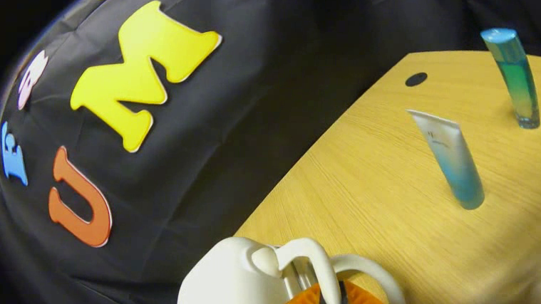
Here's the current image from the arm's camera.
[request] What's the camera's distance to the surface at 496,144?
[reply] Around 17.4 centimetres
[request] Tell me the distance from the viewpoint to the surface at 194,116.
[reply] Around 46.8 centimetres
[request] How much farther off is the surface at 299,219 than the surface at 249,290?
[reply] Around 26.5 centimetres
[request] which one is more distant the surface at 326,113 or the surface at 286,238
[reply] The surface at 326,113
[request] From the camera, how far is the surface at 398,173?
[reply] Around 28.6 centimetres
[request] How long would a straight line from the surface at 496,144 to the surface at 286,238 be?
[reply] Around 38.4 centimetres
